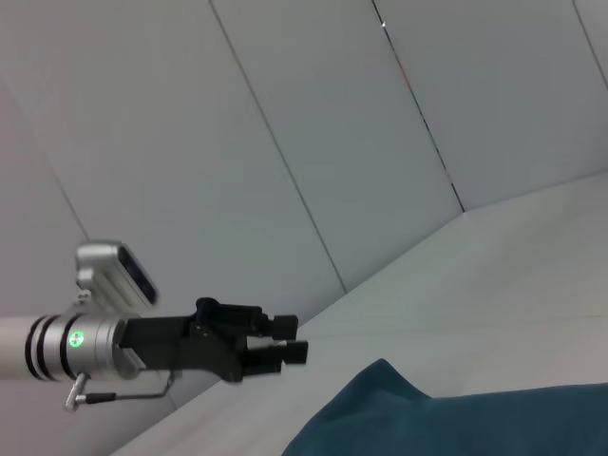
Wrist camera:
### How far off is the surface at (341, 288) from whoever took this picture?
Around 1164 millimeters.

### How far off is the surface at (301, 93) from whoever took this picture?
Around 1191 millimeters.

### How far off is the surface at (176, 138) from whoever took this picture?
Around 1034 millimeters.

### How far off is the surface at (261, 143) from whoever took this picture?
Around 1123 millimeters.

### How far off is the surface at (561, 262) from whoever took this picture?
Around 745 millimeters.

### How far off is the surface at (477, 247) from whoever took this picture?
Around 1014 millimeters.

### Distance of the surface at (301, 93) relative to the surface at (341, 288)?
Around 410 millimeters.

### How far is the surface at (455, 204) from me, looking through this camera?
Around 1363 millimeters.

